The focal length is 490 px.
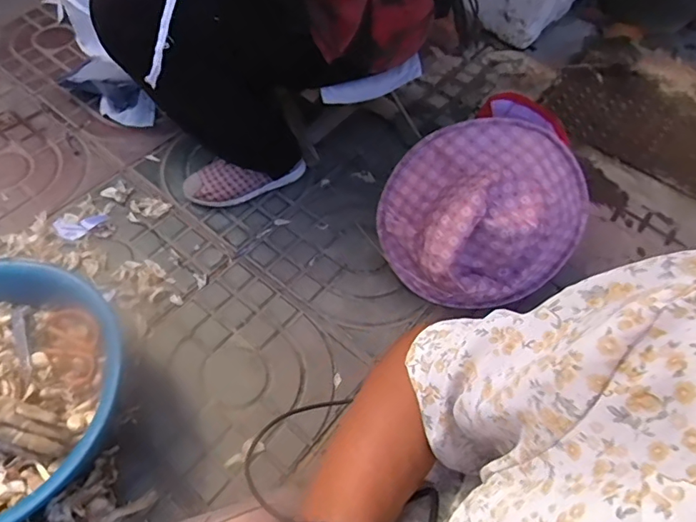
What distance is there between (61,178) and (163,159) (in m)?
0.185

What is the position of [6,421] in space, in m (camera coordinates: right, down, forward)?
(-0.379, 0.179, 0.525)

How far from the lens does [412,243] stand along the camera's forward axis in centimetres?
74.7

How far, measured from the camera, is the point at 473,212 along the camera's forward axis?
0.623m

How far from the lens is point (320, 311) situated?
782mm

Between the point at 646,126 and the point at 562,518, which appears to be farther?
the point at 646,126

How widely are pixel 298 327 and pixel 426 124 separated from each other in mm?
519

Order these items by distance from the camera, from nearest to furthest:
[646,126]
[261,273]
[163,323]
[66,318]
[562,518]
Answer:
[562,518] → [66,318] → [163,323] → [261,273] → [646,126]

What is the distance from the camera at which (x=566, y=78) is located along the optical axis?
1.078 metres

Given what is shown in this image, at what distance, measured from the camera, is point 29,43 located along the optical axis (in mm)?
1080

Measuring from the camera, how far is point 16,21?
3.656 ft

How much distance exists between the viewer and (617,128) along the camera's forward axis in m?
1.024

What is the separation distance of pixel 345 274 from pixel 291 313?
0.370 ft

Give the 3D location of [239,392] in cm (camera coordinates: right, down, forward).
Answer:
(-15.6, 18.8, 69.5)

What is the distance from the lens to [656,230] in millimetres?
891

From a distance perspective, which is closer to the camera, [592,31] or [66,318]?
[66,318]

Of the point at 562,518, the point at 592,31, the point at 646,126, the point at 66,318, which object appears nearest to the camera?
the point at 562,518

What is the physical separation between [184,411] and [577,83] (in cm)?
100.3

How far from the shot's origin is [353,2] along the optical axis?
2.198ft

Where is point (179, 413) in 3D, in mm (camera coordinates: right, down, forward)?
(-236, 214, 676)

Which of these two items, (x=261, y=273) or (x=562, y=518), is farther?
(x=261, y=273)

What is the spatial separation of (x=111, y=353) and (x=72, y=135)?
0.563 m

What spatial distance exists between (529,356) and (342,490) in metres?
0.136
